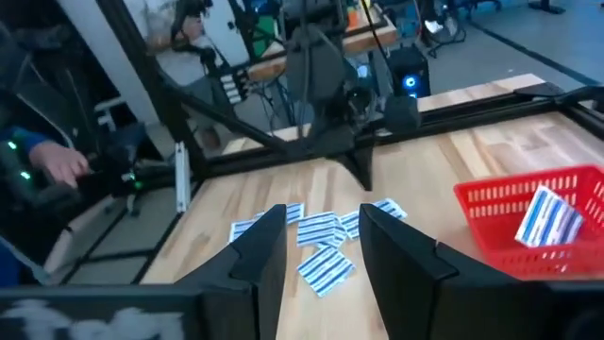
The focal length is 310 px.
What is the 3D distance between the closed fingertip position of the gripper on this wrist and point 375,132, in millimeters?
312

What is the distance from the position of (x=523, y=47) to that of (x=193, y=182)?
3598 millimetres

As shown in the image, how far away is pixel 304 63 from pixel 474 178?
32.6cm

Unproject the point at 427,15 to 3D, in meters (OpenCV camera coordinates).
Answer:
(1.496, -1.774, 3.565)

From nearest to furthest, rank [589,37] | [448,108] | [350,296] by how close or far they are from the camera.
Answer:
[350,296] → [448,108] → [589,37]

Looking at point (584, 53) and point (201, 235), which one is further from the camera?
point (584, 53)

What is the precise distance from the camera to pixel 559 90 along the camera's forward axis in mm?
555

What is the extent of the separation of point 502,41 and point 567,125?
362.5cm

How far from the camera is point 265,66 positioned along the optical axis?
1.714 m

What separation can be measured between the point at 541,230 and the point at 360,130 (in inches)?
8.89

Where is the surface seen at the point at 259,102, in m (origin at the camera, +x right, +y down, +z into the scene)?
(-0.246, -0.402, 1.904)

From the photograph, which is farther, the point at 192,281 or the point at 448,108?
the point at 448,108

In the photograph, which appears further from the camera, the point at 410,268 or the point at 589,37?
the point at 589,37

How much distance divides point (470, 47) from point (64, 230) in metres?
4.502

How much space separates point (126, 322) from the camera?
36 mm

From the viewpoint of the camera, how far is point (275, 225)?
8.7cm

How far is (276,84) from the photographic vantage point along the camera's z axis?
1819 millimetres

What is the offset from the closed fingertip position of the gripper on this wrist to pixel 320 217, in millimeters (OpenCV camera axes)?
(24, 63, 392)

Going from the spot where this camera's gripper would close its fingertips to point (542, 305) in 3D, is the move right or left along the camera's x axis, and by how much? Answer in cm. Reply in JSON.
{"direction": "right", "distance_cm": 1.9}

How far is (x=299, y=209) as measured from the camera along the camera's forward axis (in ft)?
1.755

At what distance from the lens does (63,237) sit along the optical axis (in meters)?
2.581

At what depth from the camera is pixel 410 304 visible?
70mm

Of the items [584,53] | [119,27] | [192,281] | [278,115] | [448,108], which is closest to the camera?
[192,281]

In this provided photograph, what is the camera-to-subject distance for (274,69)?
170.6cm

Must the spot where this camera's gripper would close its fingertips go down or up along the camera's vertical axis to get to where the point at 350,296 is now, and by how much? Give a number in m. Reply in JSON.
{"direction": "down", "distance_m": 0.135}

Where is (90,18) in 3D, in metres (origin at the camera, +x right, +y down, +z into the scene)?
(-2.007, -1.433, 2.927)

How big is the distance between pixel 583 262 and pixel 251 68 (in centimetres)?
170.0
